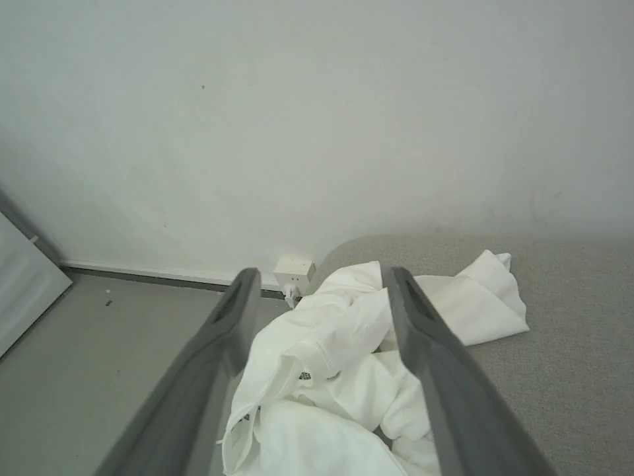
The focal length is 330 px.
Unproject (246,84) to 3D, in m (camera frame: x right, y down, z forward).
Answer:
(-0.116, -0.251, 0.534)

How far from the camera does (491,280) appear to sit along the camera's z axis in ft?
1.15

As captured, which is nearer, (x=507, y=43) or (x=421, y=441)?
(x=421, y=441)

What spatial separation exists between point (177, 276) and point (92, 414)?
16.85 inches

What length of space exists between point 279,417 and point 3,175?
142.1 centimetres

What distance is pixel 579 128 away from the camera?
0.39 meters

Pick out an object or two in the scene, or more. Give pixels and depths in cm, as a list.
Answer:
- wall (338, 118): 51.1 cm
- white plug (292, 272): 81.2 cm
- small dark tag (304, 376): 26.8 cm

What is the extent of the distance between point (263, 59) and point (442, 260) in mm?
397

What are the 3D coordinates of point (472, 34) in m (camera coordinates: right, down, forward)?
(0.184, -0.243, 0.367)

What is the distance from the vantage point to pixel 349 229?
0.67 meters

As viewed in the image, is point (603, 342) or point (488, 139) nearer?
point (603, 342)

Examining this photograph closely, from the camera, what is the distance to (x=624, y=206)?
1.391 feet

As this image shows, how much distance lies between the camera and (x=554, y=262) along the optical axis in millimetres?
386

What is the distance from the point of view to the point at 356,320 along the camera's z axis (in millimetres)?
280

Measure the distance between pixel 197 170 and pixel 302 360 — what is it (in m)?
0.58

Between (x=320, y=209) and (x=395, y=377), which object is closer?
(x=395, y=377)

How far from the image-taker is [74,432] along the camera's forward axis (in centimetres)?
79.2

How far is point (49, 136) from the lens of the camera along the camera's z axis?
865 millimetres
